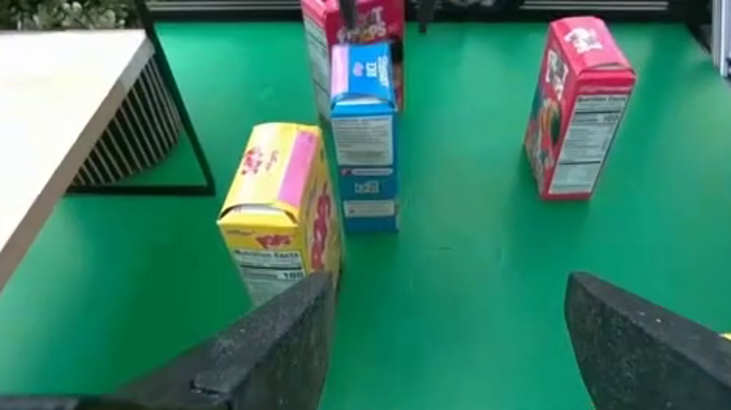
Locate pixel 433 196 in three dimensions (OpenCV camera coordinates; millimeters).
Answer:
(56, -7, 414)

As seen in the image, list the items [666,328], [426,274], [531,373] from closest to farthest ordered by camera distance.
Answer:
[666,328] → [531,373] → [426,274]

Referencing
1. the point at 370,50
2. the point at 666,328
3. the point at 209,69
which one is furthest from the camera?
the point at 209,69

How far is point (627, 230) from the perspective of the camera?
38.0cm

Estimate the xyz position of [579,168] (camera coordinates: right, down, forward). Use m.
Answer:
(0.165, -0.028, 0.376)

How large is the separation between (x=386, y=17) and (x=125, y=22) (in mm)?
190

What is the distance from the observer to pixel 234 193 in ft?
0.828

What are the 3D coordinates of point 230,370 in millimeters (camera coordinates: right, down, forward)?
(-17, 21, 66)

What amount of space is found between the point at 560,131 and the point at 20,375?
1.283 ft

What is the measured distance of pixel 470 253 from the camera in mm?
374

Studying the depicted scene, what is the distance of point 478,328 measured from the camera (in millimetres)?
332

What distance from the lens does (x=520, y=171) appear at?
428mm

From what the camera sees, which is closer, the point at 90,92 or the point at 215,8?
the point at 90,92

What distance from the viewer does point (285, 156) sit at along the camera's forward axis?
0.266 meters

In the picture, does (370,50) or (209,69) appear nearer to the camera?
(370,50)

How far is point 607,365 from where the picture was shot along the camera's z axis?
84mm

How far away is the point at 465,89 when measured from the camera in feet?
1.675

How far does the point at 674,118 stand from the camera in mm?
466

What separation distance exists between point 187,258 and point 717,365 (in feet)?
1.214

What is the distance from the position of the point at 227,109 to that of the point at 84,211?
0.158 metres

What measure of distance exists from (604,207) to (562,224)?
0.042m

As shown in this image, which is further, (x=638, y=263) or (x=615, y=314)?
(x=638, y=263)

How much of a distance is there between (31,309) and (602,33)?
1.440ft
